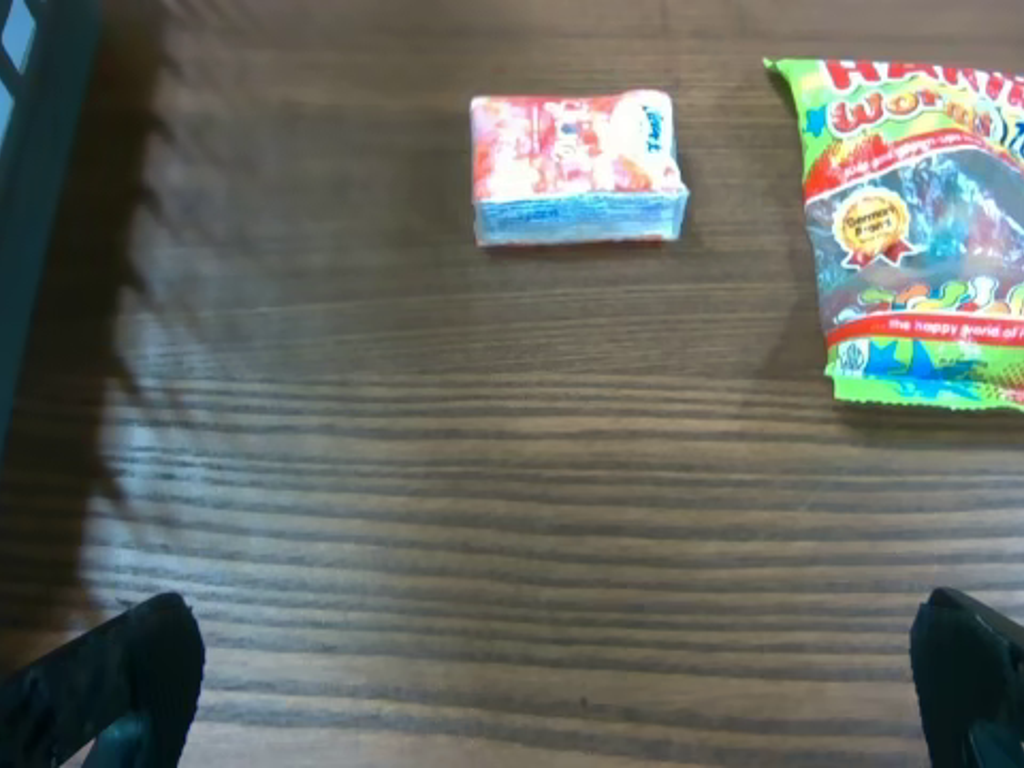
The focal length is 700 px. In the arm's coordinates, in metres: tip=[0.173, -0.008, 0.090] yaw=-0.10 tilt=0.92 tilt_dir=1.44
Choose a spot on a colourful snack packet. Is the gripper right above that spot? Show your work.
Colourful snack packet: at (997, 310)
Where the gripper would land: (541, 680)
Error right in the picture ≈ 0.135 m
Error up in the picture ≈ 0.103 m
Picture right, in the arm's axes = (cos(yaw), sin(yaw)) = (cos(-0.10), sin(-0.10)) = (0.995, -0.100)
Picture up, in the arm's axes = (-sin(yaw), cos(yaw)) = (0.100, 0.995)
Move = error right * picture right + error up * picture up = 0.135 * (0.995, -0.100) + 0.103 * (0.100, 0.995) = (0.145, 0.089) m
Target = tip + move = (0.173, -0.008) + (0.145, 0.089) = (0.318, 0.081) m
Distance to move = sqrt(0.145^2 + 0.089^2) = 0.170 m
Lined up (within 0.02 m)? 0.170 >= 0.02, so no
